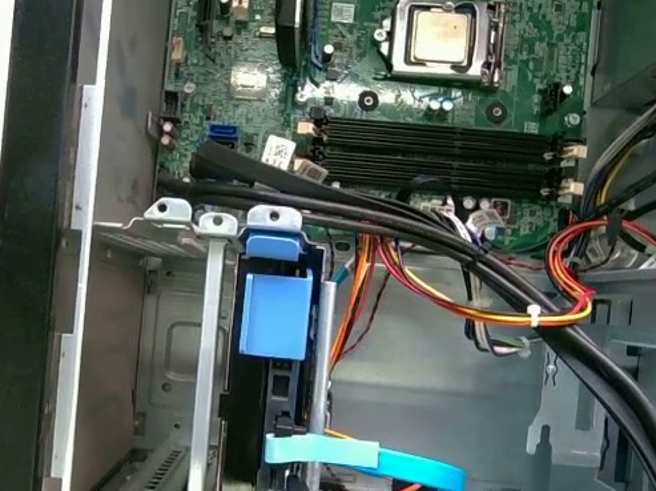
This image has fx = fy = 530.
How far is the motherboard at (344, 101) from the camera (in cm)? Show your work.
Real span ≈ 24.5 cm
Edge pixels: (164, 92), (582, 115)
Span in the image = √((582 − 164)² + (115 − 92)²) = 419 px
Depth = focal length × real span / span in the image = 530 × 24.5 / 419 = 31.0 cm
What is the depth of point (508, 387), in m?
0.323
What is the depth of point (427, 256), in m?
0.320
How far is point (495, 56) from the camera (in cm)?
30.2
